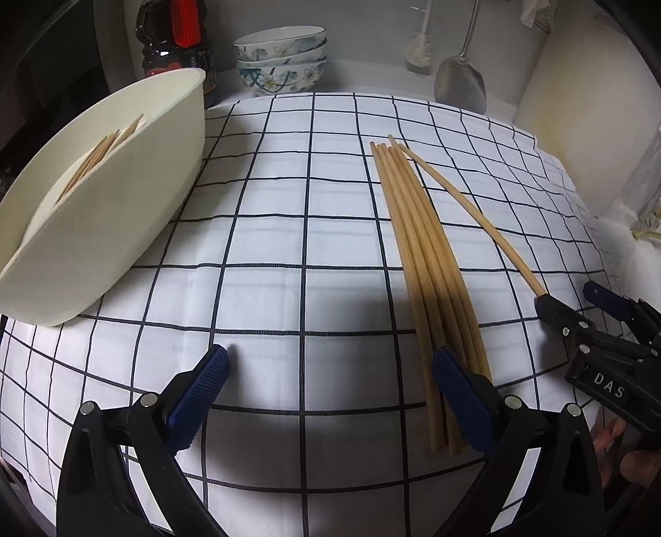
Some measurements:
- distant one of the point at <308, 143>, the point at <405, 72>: the point at <405, 72>
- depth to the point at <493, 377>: 11 centimeters
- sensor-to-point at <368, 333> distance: 12 centimeters
